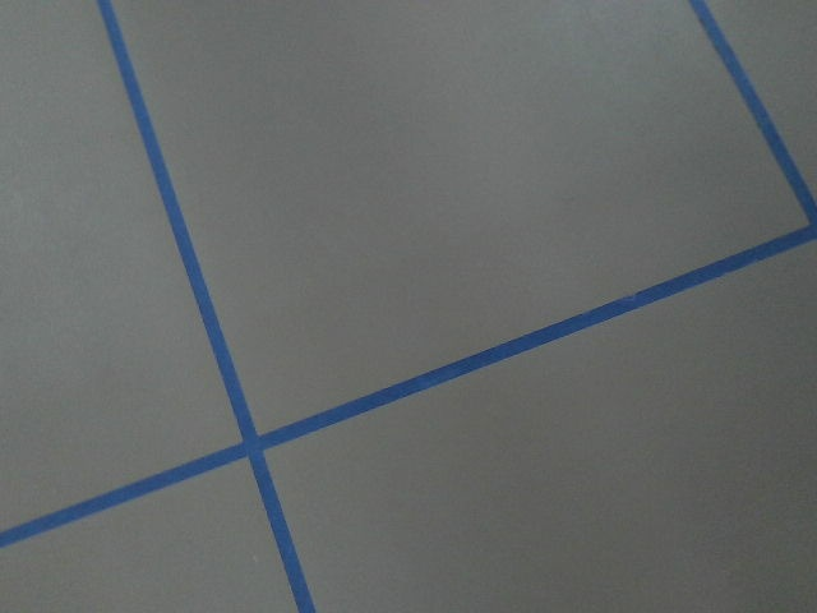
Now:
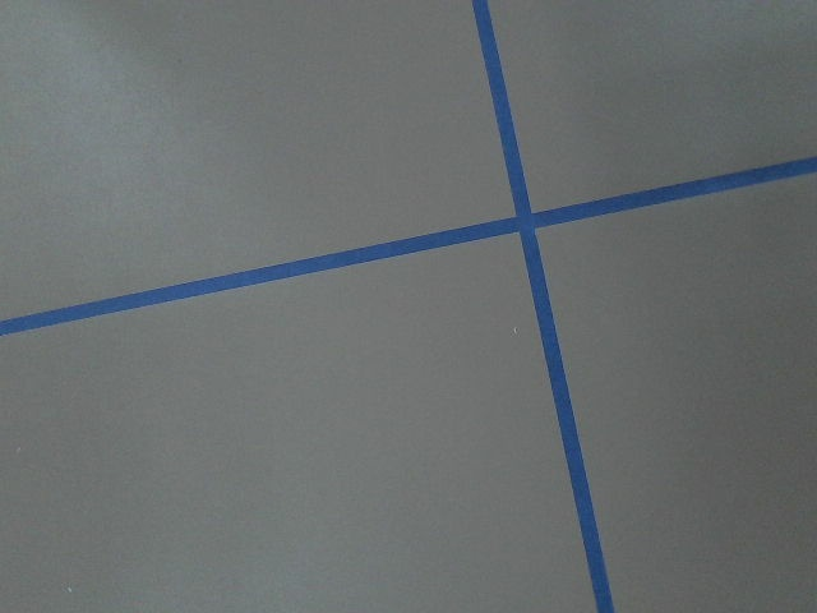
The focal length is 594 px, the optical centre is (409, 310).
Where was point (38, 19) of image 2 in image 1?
out of view
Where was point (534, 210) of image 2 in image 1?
[259, 432]
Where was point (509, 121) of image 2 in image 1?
[226, 348]
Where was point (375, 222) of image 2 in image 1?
[107, 469]
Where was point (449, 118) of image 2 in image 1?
[168, 352]
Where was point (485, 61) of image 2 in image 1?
[196, 293]
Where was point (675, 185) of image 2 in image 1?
[390, 387]
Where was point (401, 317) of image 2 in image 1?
[142, 563]
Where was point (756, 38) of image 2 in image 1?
[444, 234]
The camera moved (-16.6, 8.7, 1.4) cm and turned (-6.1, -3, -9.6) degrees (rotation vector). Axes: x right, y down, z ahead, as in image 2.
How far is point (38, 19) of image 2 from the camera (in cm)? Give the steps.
Match in image 1: out of view, so can't triangulate
Depth by eye ≈ 41.7 cm
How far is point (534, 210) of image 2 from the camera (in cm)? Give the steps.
Match in image 1: (259, 432)
Lens distortion: small
With the camera's turn undone = (259, 432) rotated by (6.1, 3, 9.6) degrees = (281, 343)
Parallax in x = 281 − 534 = -253 px
Pixels from centre = 281 − 409 = -128 px
Depth = (focal length × move right − pixels from centre × move ahead) / parallax = (594 × (-16.6) − (-128) × 1.4) / (-253) = (-9860.4 − (-179.2)) / (-253) = -9681.2 / (-253) = 38.3 cm
